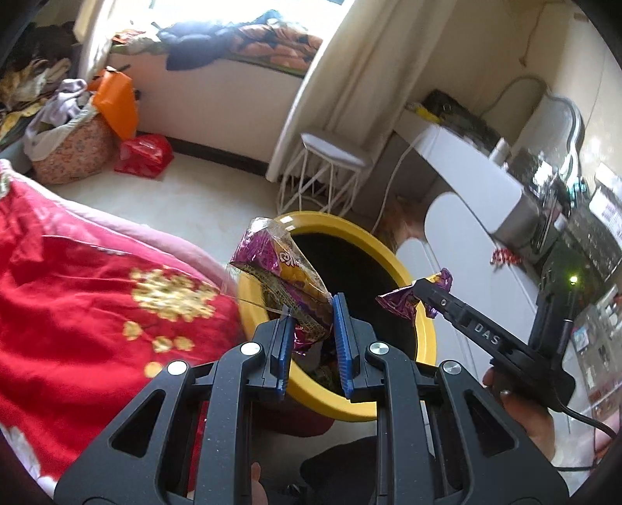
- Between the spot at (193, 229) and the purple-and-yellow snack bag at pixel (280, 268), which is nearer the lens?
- The purple-and-yellow snack bag at pixel (280, 268)
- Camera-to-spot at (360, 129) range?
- 1124 mm
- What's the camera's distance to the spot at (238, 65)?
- 946 mm
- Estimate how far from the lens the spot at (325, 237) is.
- 342 mm
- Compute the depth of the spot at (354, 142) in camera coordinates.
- 1165 mm
